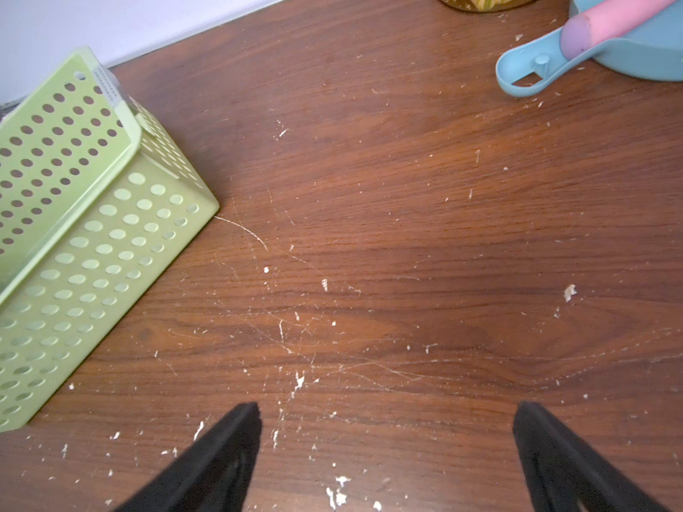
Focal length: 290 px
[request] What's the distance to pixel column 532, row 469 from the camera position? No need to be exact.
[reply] ~0.08 m
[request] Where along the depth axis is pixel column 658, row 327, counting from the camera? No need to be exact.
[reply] ~0.14 m
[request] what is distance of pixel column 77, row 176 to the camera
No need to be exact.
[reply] ~0.38 m
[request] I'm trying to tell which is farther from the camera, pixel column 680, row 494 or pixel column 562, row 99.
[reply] pixel column 562, row 99
